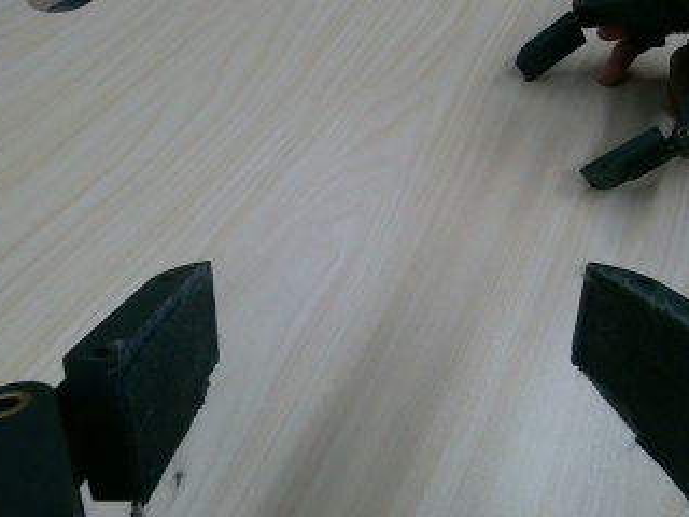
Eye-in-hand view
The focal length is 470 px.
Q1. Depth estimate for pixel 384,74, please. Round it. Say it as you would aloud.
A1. thirty-one centimetres

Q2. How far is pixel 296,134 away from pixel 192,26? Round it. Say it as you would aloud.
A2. thirteen centimetres

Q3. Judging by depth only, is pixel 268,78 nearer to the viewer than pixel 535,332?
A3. no

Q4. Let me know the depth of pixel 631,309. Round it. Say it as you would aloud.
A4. eight centimetres

